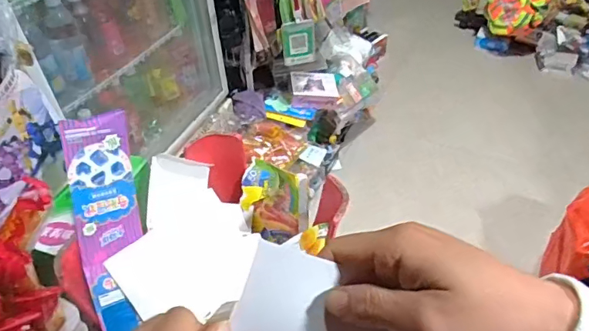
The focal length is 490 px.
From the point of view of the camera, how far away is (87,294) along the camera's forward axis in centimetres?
68.2

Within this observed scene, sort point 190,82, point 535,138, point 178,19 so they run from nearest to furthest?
point 178,19
point 190,82
point 535,138

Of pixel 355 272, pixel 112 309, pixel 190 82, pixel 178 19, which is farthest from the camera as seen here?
pixel 190 82

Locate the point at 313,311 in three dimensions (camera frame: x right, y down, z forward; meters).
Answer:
(0.011, 0.084, 0.282)

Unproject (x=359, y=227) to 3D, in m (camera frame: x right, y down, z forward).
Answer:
(0.219, 0.209, 1.653)

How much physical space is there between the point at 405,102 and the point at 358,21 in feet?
1.909

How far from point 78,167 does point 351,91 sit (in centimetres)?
109.1

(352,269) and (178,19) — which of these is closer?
(352,269)

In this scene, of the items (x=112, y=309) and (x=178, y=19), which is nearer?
(x=112, y=309)

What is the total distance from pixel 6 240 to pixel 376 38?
175.1cm

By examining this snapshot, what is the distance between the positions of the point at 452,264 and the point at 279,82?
1357 millimetres

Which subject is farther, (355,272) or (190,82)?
(190,82)

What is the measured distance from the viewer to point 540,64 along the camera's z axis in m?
1.989

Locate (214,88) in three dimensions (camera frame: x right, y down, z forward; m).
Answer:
(-0.240, -0.233, 1.482)

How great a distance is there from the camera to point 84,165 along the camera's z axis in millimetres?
685

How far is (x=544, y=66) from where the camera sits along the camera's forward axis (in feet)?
6.489

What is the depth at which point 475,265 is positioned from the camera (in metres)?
0.253

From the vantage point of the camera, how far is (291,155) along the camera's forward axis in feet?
4.678

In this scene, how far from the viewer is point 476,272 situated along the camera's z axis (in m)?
0.250

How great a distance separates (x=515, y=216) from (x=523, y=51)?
101.6 centimetres

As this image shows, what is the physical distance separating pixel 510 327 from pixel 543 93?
5.854 ft

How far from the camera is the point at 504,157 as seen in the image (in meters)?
1.605

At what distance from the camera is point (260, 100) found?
59.50 inches
